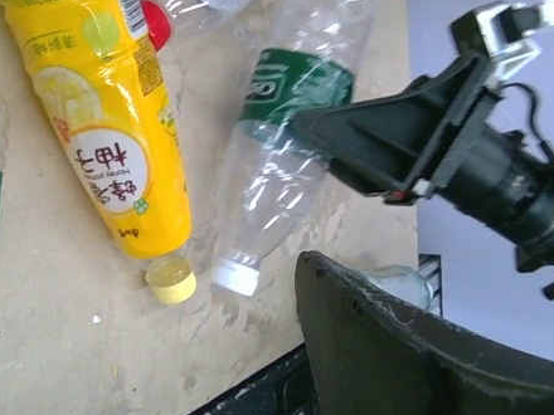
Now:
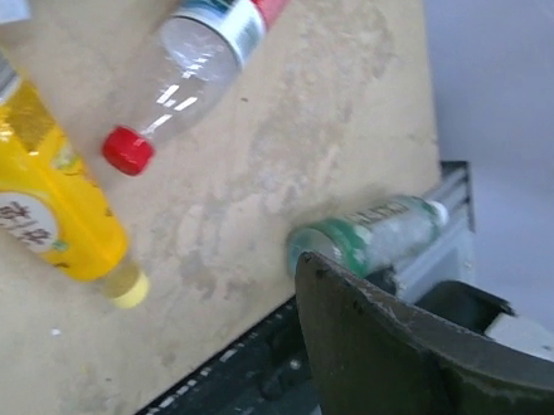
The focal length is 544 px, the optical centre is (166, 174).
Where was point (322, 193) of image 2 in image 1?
[330, 248]
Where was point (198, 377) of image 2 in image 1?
[212, 411]
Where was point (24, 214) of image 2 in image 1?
[121, 160]
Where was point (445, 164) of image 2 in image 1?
[422, 255]
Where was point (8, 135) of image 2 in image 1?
[132, 69]
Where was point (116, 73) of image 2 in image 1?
[185, 77]
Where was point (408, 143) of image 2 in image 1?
[396, 223]
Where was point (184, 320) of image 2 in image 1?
[208, 342]
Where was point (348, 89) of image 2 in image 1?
hidden
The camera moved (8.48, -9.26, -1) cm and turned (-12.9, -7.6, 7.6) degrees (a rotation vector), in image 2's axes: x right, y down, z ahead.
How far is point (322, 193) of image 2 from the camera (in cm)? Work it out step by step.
In image 1: (330, 248)
Lens distortion: small
With the camera's turn undone = (330, 248) rotated by (12.9, 7.6, -7.6) degrees = (413, 97)
Disparity in y = 97 - 193 = -96 px
Pixels from centre = 97 - 174 = -77 px
Depth = (focal length * move down - pixels from centre * move ahead) / disparity = (544 * (-9.26) - (-77) * (-1)) / (-96) = (-5037.44 - 77) / (-96) = -5114.44 / (-96) = 53.3 cm
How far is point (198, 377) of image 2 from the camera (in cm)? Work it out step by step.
In image 1: (212, 411)
Lens distortion: small
With the camera's turn undone = (212, 411) rotated by (12.9, 7.6, -7.6) degrees = (302, 268)
Disparity in y = 268 - 377 = -109 px
Pixels from centre = 268 - 174 = 94 px
Depth = (focal length * move down - pixels from centre * move ahead) / disparity = (544 * (-9.26) - 94 * (-1)) / (-109) = (-5037.44 - (-94)) / (-109) = -4943.44 / (-109) = 45.4 cm
